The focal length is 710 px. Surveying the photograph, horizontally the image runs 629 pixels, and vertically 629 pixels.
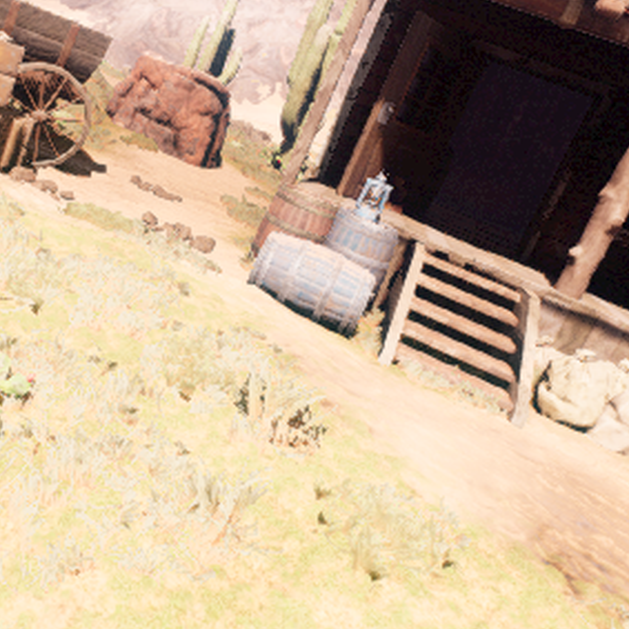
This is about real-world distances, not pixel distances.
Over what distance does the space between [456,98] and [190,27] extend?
31.9 m

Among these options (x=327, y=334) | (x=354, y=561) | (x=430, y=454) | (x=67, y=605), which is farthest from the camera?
(x=327, y=334)

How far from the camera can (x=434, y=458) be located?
500 centimetres

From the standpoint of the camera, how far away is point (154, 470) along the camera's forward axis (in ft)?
12.1

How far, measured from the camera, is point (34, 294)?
4451 mm

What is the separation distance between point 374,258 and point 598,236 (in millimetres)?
2383

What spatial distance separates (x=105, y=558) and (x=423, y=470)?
2.21m

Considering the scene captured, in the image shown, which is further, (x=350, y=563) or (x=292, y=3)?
(x=292, y=3)

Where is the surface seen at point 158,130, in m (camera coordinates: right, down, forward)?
(-2.73, -3.23, 11.86)

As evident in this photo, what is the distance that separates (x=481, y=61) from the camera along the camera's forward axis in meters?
9.08

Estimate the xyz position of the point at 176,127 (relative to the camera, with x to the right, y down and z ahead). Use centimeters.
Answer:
(-243, -328, 1196)

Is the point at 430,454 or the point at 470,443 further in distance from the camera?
the point at 470,443

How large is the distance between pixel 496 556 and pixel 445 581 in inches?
19.8

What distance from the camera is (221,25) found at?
1725cm

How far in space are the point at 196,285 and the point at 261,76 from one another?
31.3 metres

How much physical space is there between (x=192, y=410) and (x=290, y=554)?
3.26 feet

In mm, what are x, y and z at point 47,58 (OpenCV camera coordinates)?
(-2872, -2759, 7053)

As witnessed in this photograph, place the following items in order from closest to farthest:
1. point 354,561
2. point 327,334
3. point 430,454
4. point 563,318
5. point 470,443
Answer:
point 354,561
point 430,454
point 470,443
point 327,334
point 563,318

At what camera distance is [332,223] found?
7.11 m

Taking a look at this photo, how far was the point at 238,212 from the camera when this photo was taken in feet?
30.0

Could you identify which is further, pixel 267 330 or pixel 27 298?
pixel 267 330

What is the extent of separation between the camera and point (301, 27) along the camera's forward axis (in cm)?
3705

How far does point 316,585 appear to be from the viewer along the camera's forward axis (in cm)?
357
